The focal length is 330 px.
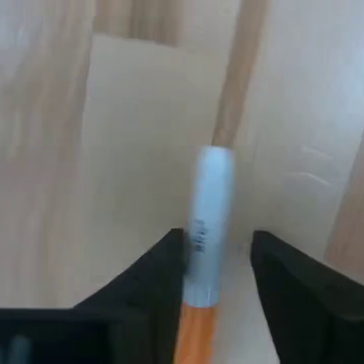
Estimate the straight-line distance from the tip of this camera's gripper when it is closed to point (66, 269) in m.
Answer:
0.05

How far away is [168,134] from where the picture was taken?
96 mm

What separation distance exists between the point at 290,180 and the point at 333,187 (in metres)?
0.01

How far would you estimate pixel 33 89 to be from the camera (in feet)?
0.33

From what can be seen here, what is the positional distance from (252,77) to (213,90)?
0.036ft

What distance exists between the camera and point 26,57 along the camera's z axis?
0.10 metres

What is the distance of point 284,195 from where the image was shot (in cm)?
9.4

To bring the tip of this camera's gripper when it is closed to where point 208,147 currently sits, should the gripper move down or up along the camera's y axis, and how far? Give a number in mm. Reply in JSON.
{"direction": "up", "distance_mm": 29}

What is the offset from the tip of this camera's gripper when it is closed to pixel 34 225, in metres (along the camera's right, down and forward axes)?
(-0.062, -0.005, 0.001)

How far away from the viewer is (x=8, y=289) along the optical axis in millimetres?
118

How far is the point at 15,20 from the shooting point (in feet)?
0.31

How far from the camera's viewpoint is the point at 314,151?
0.294 ft

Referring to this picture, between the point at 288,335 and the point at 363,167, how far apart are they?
1.92 inches

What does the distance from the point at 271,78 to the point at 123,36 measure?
4.2 centimetres

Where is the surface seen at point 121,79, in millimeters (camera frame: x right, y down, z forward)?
(-18, -29, 94)

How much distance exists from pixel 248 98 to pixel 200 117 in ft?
0.05

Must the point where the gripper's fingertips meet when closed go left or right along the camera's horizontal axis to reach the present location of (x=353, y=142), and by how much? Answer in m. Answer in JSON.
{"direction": "right", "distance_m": 0.033}

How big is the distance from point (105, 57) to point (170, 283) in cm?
6.5

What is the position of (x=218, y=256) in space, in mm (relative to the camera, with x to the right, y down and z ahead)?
(11, 22, 97)

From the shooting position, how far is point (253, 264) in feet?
0.33

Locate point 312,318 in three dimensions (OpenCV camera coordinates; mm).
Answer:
(26, 28, 65)

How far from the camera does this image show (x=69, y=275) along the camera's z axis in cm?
11.0
